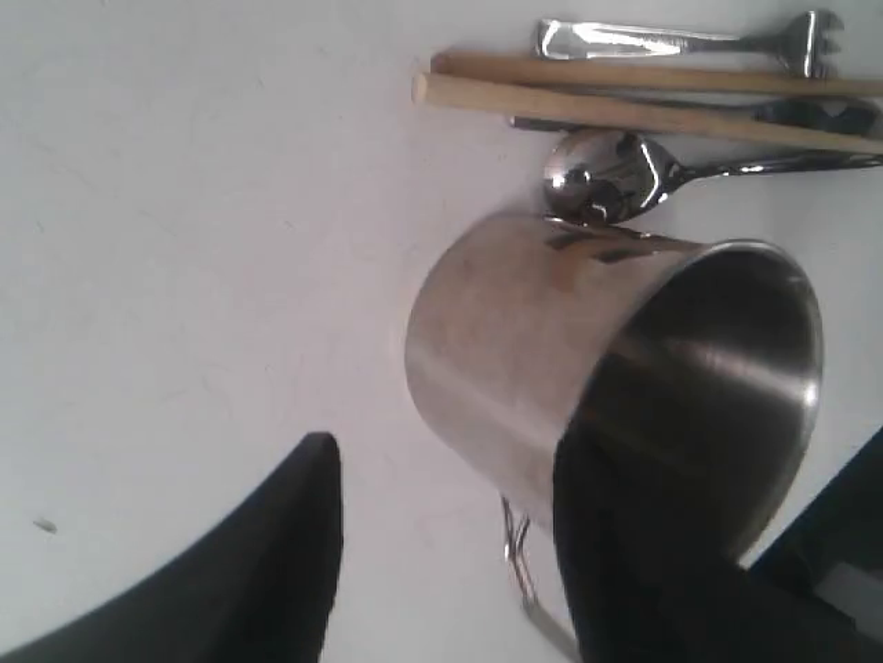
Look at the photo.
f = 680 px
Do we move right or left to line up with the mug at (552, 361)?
Right.
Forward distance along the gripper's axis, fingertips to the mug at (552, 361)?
1.2 inches.
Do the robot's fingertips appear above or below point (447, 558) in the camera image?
Above.
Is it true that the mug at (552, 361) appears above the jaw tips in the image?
Yes.
